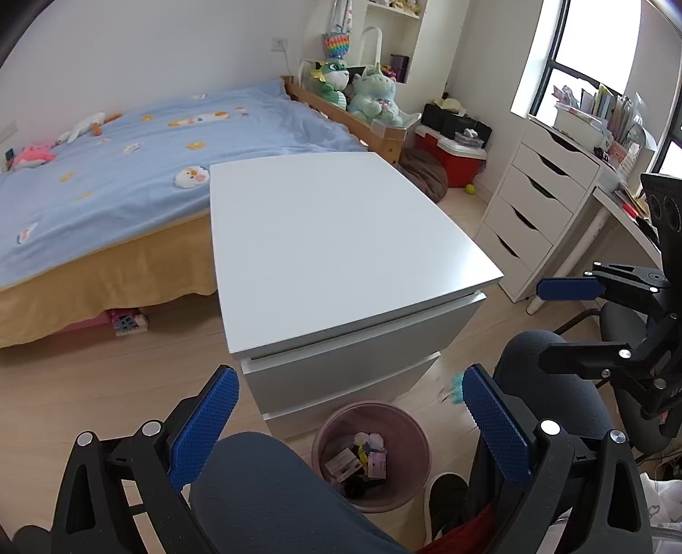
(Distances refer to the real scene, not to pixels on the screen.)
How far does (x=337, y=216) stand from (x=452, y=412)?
2.054 feet

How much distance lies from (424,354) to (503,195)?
2.804ft

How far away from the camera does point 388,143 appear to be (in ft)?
1.89

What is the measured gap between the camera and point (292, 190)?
401 mm

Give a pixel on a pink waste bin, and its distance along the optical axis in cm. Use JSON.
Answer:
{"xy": [411, 431], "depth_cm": 45.2}

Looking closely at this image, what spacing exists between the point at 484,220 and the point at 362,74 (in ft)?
3.36

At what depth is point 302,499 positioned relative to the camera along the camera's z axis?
16.7 cm

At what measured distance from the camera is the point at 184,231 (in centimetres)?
51.5

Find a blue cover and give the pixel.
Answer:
(121, 158)

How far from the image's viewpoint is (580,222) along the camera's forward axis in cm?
69.7

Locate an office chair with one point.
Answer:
(619, 321)

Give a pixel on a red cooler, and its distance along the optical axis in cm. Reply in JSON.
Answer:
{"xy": [451, 153], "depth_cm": 142.2}

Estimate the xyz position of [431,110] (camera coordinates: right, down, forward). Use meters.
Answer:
(0.569, -1.079, 1.493)

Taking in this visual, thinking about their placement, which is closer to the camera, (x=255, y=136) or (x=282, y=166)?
(x=282, y=166)

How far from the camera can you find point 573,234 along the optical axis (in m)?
0.74

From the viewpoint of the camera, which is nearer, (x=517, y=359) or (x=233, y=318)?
(x=233, y=318)

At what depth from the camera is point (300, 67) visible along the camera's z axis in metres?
1.10

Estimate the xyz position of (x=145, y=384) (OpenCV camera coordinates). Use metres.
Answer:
(-0.547, 0.287, 0.588)

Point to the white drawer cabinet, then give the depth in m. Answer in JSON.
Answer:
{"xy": [339, 239], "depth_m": 0.331}

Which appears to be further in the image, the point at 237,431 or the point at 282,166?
the point at 237,431

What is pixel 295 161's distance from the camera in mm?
478

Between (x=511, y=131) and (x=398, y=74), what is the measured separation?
0.77 meters
